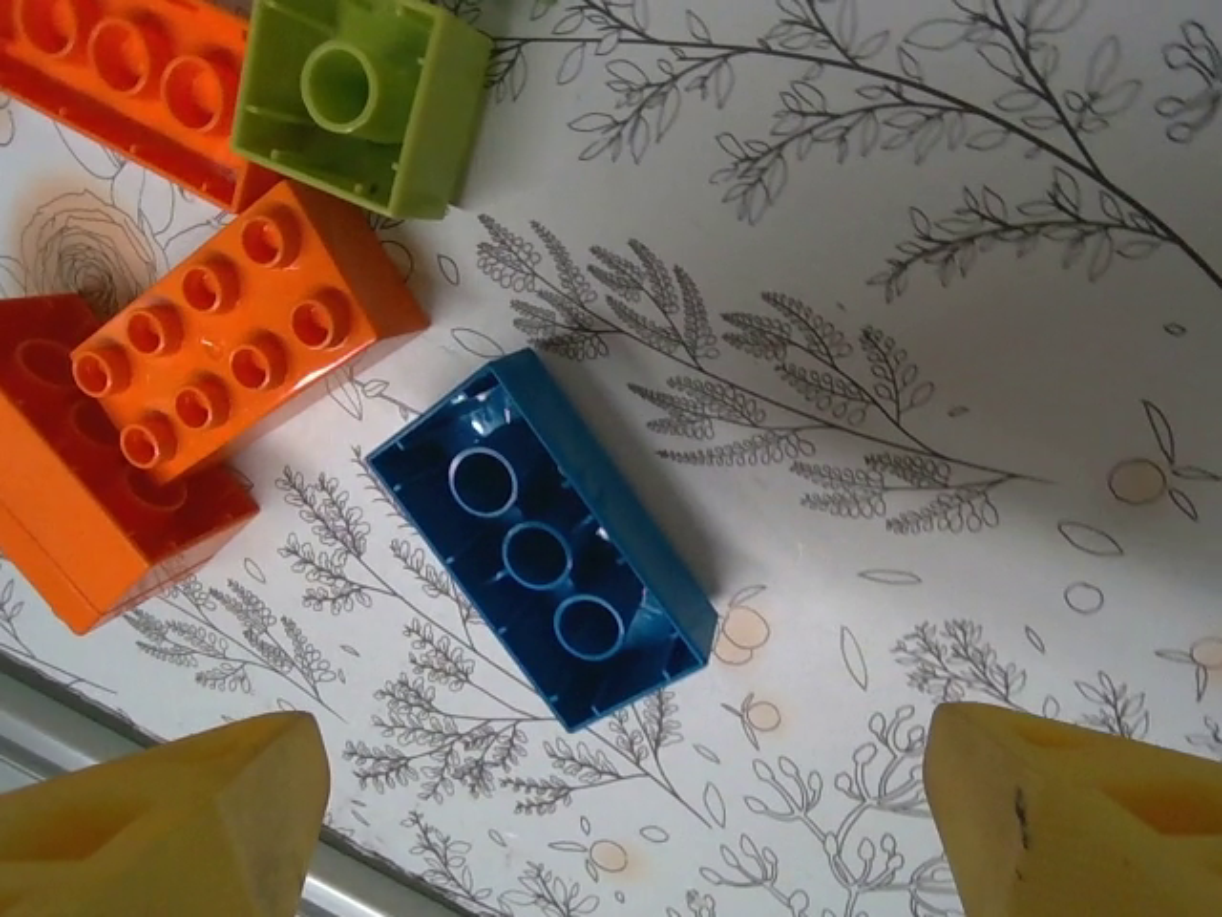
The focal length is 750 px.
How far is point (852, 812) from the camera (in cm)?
15.5
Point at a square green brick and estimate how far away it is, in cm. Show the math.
Position in the image: (363, 90)
Endpoints: (243, 81), (479, 120)
Size in pixels = √((479 − 243)² + (120 − 81)²) = 239 px
Physical size ≈ 3.8 cm
Depth = focal length × physical size ÷ size in pixels = 750 × 3.8 ÷ 239 = 11.9 cm
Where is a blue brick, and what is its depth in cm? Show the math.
Position in the image: (499, 476)
Endpoints: (474, 606), (629, 489)
Size in pixels = √((629 − 474)² + (606 − 489)²) = 194 px
Physical size ≈ 3.6 cm
Depth = focal length × physical size ÷ size in pixels = 750 × 3.6 ÷ 194 = 13.9 cm
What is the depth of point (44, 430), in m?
0.140
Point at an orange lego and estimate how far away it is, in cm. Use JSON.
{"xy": [294, 287], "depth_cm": 13.1}
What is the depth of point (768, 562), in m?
0.144
